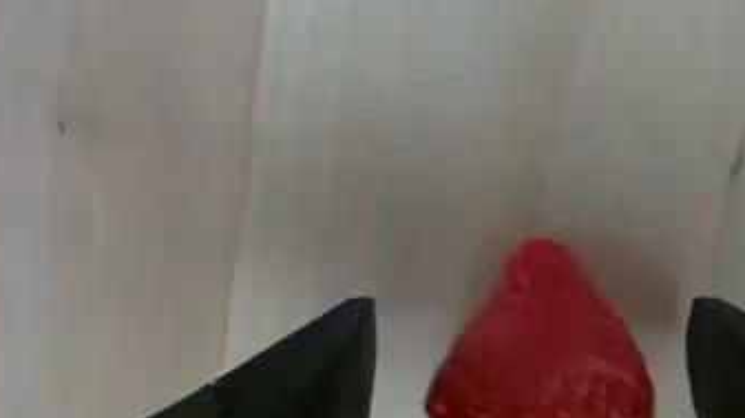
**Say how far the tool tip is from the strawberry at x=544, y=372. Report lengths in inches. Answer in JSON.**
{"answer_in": 0.6}

